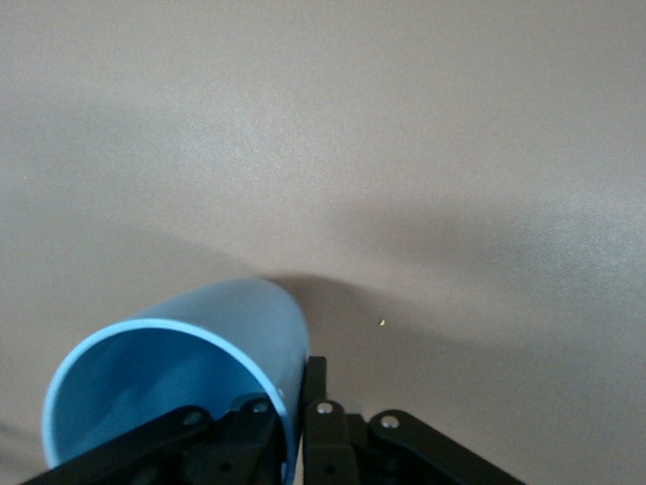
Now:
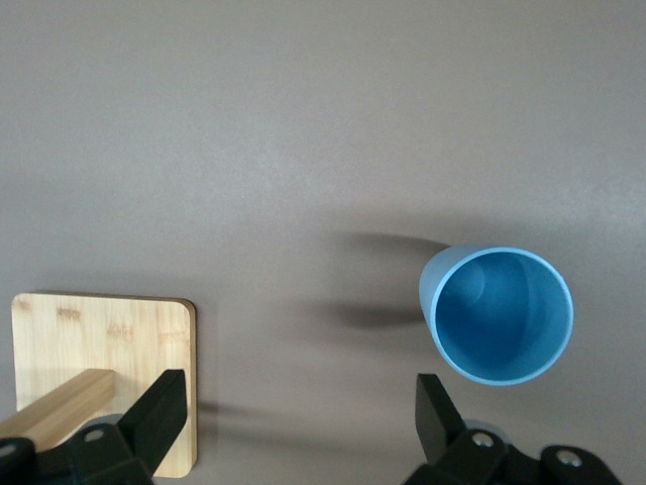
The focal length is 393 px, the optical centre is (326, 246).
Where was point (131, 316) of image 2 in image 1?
out of view
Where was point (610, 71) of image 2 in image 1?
[510, 51]
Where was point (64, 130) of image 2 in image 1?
out of view
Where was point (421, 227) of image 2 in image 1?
[228, 235]
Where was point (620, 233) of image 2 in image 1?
[495, 287]
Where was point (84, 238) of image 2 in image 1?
out of view
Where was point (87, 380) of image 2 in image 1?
out of view
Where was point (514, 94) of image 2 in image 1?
[371, 67]
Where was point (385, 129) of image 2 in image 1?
[193, 95]
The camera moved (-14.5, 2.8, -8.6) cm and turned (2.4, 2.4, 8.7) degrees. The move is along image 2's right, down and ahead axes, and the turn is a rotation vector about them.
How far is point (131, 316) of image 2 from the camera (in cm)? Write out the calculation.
In image 1: out of view, so can't triangulate
Estimated depth ~ 33.0 cm
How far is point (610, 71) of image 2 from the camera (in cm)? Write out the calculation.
In image 1: (510, 51)
Lens distortion: small
Without the rotation = (510, 51) rotated by (-2.4, -2.4, -8.7) degrees = (458, 51)
Shift in x = 458 - 610 = -152 px
Pixels from centre = 458 - 326 = 132 px
Depth = (focal length * move right - pixels from centre * move ahead) / shift = (393 * (-14.5) - 132 * (-8.6)) / (-152) = (-5698.5 - (-1135.2)) / (-152) = -4563.3 / (-152) = 30.0 cm
